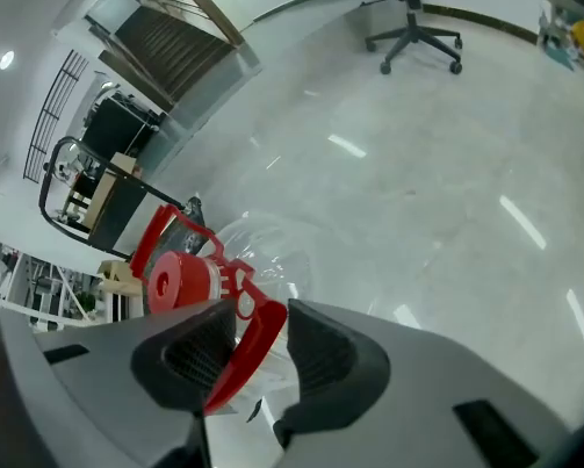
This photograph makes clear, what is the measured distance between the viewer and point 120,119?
1204mm

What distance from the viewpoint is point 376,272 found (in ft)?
1.791

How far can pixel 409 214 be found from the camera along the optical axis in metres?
0.542

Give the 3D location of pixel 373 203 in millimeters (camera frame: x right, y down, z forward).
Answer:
(290, -102, 603)

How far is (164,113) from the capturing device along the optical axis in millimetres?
1719

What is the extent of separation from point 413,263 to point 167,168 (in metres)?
1.305

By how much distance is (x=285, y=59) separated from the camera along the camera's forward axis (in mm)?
739

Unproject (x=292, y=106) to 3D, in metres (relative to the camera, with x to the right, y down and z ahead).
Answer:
(0.024, -0.783, 0.928)

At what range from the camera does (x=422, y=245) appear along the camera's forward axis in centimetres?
50.5

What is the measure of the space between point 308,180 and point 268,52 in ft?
3.413

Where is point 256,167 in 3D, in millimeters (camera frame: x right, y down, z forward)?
(-191, -361, 899)

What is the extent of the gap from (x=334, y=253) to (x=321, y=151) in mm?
460

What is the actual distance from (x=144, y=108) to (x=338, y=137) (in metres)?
2.770

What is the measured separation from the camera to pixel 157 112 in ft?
5.416

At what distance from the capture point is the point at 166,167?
2.881 ft

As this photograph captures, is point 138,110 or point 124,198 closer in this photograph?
point 124,198

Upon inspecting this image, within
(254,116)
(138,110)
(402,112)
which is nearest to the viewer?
(402,112)

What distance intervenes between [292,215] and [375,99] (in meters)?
0.703

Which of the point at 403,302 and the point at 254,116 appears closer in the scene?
the point at 403,302

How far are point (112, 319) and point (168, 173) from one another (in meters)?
1.310

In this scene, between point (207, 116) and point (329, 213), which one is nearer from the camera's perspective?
point (329, 213)

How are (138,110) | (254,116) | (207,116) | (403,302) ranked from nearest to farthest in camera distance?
(403,302) → (207,116) → (254,116) → (138,110)

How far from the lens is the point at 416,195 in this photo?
0.544 metres
